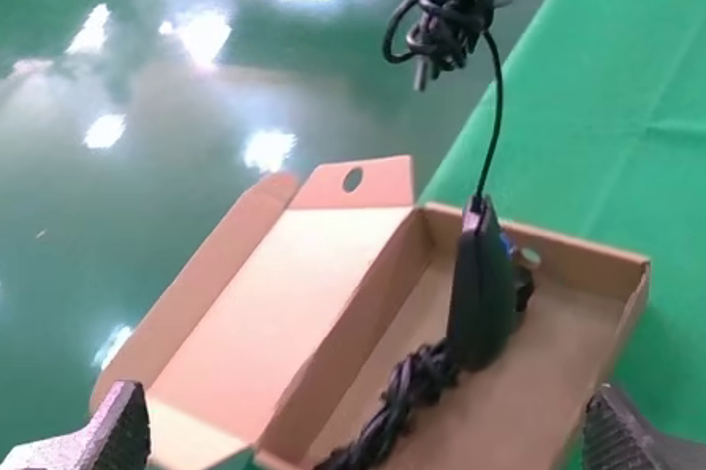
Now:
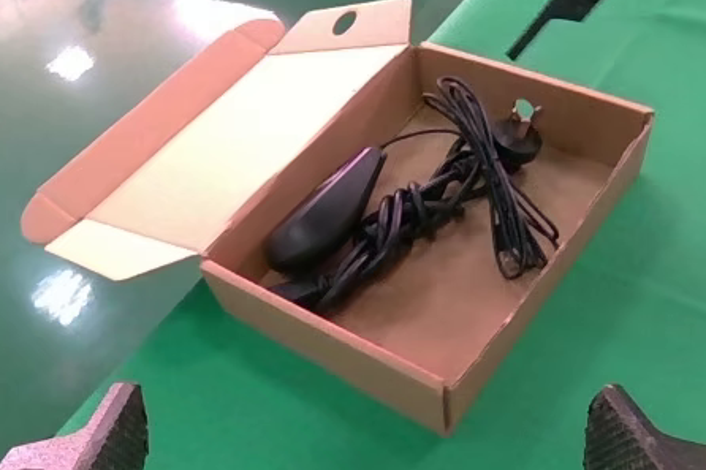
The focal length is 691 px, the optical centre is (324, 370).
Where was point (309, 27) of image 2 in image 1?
[321, 182]
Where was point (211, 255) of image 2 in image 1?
[262, 445]
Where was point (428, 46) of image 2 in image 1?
[432, 207]
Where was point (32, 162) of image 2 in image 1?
[91, 339]
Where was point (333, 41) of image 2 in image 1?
[344, 198]
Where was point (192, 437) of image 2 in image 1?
out of view
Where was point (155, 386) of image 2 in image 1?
out of view
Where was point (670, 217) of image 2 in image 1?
[680, 349]
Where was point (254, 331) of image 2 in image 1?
out of view
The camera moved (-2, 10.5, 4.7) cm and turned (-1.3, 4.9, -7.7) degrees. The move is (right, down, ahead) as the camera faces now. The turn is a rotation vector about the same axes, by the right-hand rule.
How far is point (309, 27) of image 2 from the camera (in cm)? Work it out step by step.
Match in image 1: (321, 182)
Lens distortion: small
With the camera's turn undone = (321, 182) rotated by (1.3, -4.9, 7.7) degrees = (288, 162)
Parallax in y = 162 - 27 = 135 px
Pixels from centre = 162 - 370 = -208 px
Depth = (focal length * move down - pixels from centre * move ahead) / parallax = (691 * 10.5 - (-208) * 4.7) / 135 = (7255.5 - (-977.6)) / 135 = 8233.1 / 135 = 61.0 cm
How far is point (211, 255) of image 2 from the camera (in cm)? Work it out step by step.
Match in image 1: (262, 445)
Lens distortion: small
With the camera's turn undone = (262, 445) rotated by (1.3, -4.9, 7.7) degrees = (194, 417)
Parallax in y = 417 - 255 = 162 px
Pixels from centre = 417 - 370 = 47 px
Depth = (focal length * move down - pixels from centre * move ahead) / parallax = (691 * 10.5 - 47 * 4.7) / 162 = (7255.5 - 220.9) / 162 = 7034.6 / 162 = 43.4 cm
